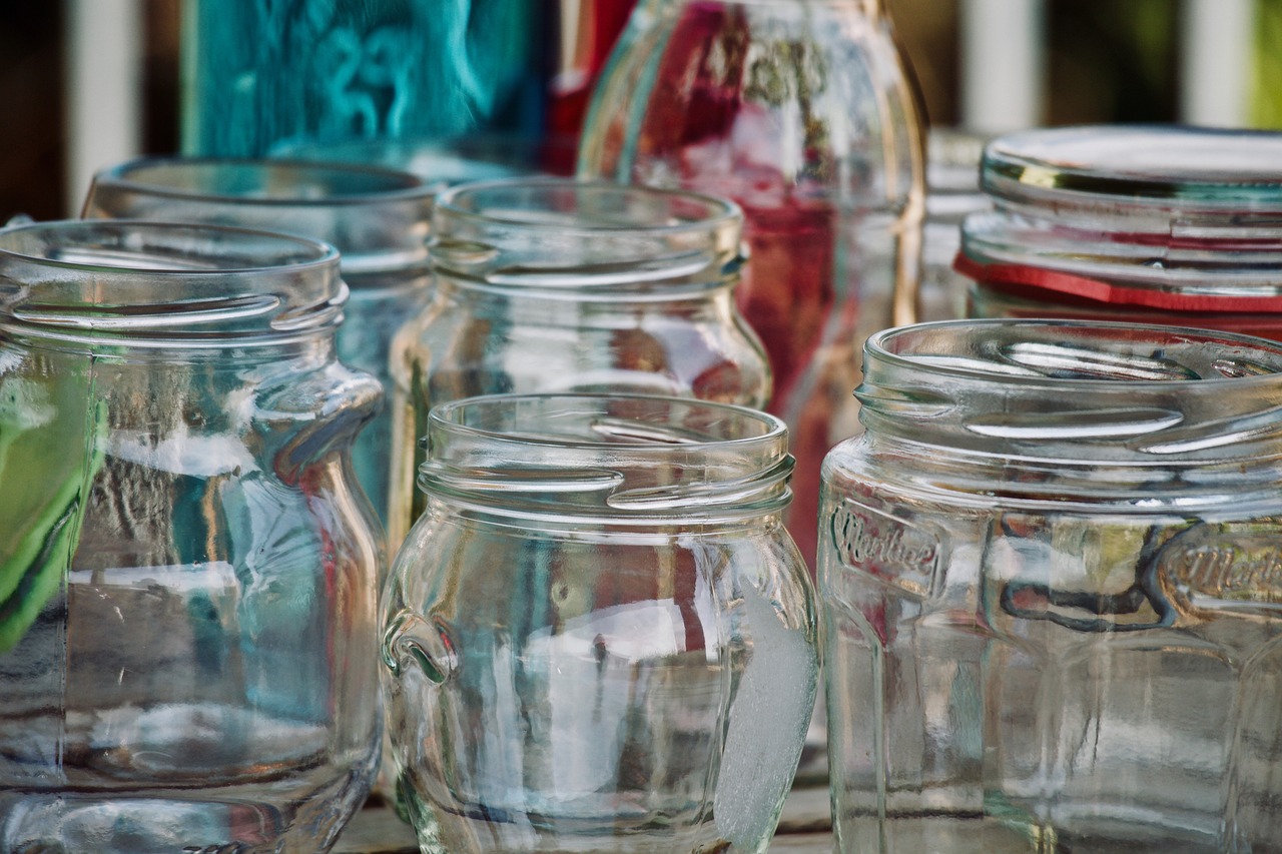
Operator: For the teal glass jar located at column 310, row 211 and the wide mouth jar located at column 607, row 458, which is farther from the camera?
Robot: teal glass jar
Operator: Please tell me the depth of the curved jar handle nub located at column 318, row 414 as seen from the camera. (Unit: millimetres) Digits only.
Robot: 514
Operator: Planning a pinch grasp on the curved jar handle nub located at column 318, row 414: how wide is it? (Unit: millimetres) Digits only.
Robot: 17
